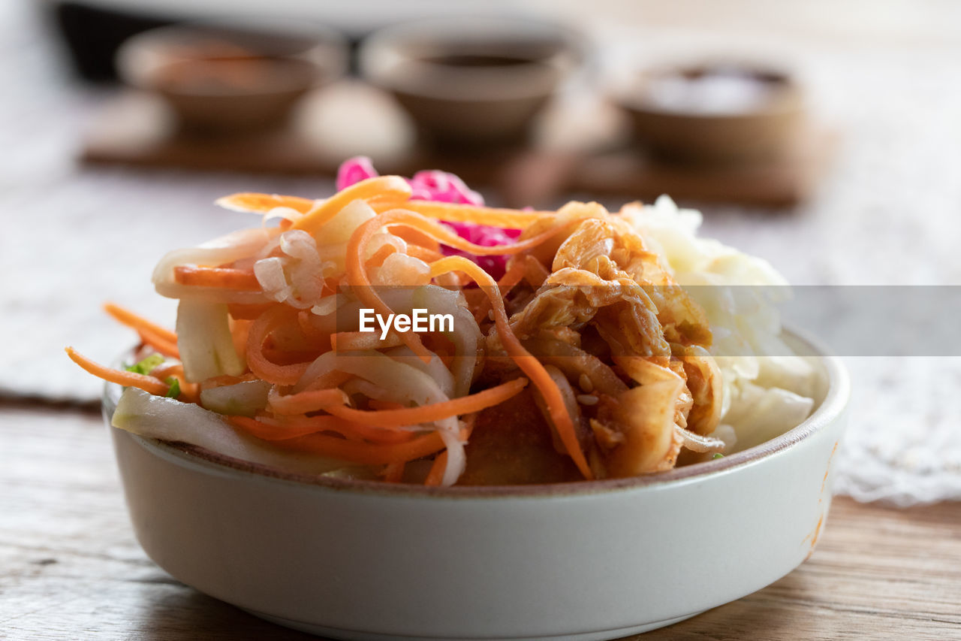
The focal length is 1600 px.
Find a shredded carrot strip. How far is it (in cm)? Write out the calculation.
Position in the image: (521, 356)
Endpoints: (457, 256), (592, 476)
Span in pixels = sqrt((592 - 457)**2 + (476 - 256)**2) = 258 px
Actual span ~ 4.6 cm
Depth = focal length * actual span / span in pixels = 1600 * 4.6 / 258 = 28.5 cm
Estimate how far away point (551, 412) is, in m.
0.286
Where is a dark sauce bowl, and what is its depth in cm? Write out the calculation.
Position in the image: (233, 72)
Endpoints: (121, 74), (344, 68)
Span in pixels = sqrt((344 - 121)**2 + (74 - 68)**2) = 223 px
Actual span ~ 10.5 cm
Depth = focal length * actual span / span in pixels = 1600 * 10.5 / 223 = 75.3 cm
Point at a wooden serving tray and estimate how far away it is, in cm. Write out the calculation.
Position in the image: (479, 168)
Endpoints: (92, 128), (819, 174)
Span in pixels = sqrt((819 - 92)**2 + (174 - 128)**2) = 728 px
Actual span ~ 31.1 cm
Depth = focal length * actual span / span in pixels = 1600 * 31.1 / 728 = 68.4 cm
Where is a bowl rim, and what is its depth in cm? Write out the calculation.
Position in the image: (535, 490)
Endpoints: (109, 427), (847, 403)
Span in pixels = sqrt((847 - 109)**2 + (427 - 403)**2) = 738 px
Actual span ~ 13.2 cm
Depth = focal length * actual span / span in pixels = 1600 * 13.2 / 738 = 28.6 cm
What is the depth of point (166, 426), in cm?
29.7
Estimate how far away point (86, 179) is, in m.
0.684
